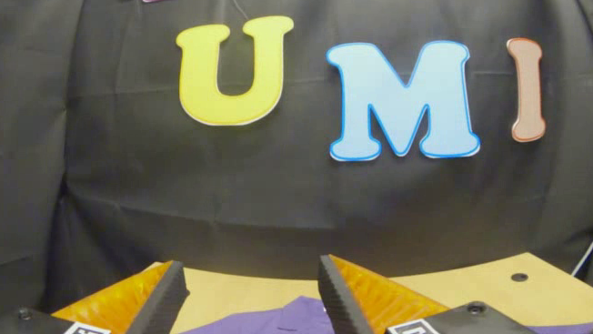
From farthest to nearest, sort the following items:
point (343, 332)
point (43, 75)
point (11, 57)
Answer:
point (43, 75) > point (11, 57) > point (343, 332)

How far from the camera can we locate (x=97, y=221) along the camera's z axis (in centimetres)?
89.5

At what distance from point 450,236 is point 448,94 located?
17.44 inches

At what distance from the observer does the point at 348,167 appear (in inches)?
29.57

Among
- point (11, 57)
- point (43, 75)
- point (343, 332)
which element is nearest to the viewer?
point (343, 332)

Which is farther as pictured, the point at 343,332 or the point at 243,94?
the point at 243,94

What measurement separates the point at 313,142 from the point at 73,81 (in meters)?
1.025

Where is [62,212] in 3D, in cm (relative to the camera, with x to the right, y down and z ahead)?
(-94.6, 26.1, 90.9)

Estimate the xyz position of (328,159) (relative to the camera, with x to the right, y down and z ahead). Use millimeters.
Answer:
(85, -20, 761)

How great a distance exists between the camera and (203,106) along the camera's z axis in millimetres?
818

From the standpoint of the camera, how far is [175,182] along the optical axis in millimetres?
836

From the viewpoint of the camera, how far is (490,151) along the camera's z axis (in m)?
0.686

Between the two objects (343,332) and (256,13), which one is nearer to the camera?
(343,332)

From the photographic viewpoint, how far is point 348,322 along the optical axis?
9.6 centimetres

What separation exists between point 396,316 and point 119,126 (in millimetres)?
1032

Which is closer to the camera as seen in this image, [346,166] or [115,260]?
[346,166]

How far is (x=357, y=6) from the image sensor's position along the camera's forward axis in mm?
725

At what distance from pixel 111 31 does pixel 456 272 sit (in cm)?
158.7

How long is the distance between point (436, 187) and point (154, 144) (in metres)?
0.849

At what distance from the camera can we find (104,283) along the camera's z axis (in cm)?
92.1

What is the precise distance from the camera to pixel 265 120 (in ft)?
2.589

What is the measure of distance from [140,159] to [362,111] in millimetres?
708

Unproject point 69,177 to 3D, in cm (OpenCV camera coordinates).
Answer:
(-89.6, 8.7, 91.0)
